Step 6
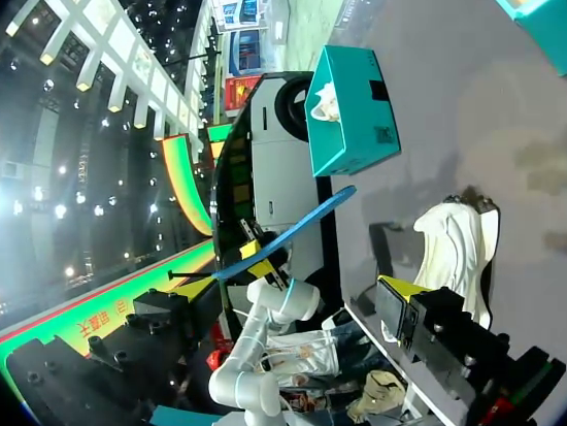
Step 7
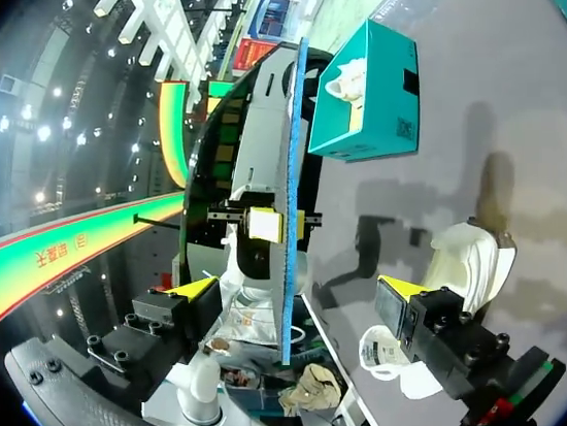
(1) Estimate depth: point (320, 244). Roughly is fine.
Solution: 0.9m.
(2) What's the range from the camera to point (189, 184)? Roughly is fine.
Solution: 2.5m.
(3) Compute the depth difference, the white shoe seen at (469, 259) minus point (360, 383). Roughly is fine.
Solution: -0.3m.
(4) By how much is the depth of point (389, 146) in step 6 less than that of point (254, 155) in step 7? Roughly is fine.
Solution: 2.1m.
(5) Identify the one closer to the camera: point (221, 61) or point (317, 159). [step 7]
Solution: Point (317, 159).
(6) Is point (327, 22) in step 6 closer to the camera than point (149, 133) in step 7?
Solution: Yes.
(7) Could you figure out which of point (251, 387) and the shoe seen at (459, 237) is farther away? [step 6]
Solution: Point (251, 387).
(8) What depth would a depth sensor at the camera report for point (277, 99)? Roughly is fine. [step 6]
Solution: 2.7m.
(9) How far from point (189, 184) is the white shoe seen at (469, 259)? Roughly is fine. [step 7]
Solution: 2.8m.
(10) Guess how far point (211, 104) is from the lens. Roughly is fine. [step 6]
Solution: 6.6m.
